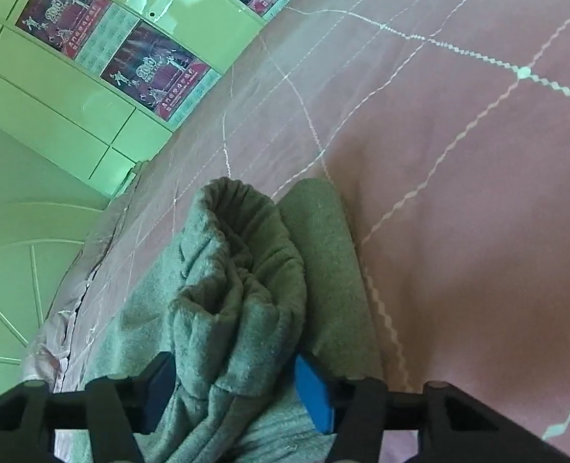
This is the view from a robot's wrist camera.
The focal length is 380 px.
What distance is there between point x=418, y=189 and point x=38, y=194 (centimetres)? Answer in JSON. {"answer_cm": 199.6}
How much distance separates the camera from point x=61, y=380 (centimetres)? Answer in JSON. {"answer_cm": 76.8}
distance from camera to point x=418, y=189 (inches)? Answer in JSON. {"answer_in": 8.5}
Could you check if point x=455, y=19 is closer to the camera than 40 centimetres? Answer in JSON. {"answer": true}
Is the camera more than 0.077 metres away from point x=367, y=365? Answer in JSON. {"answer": true}
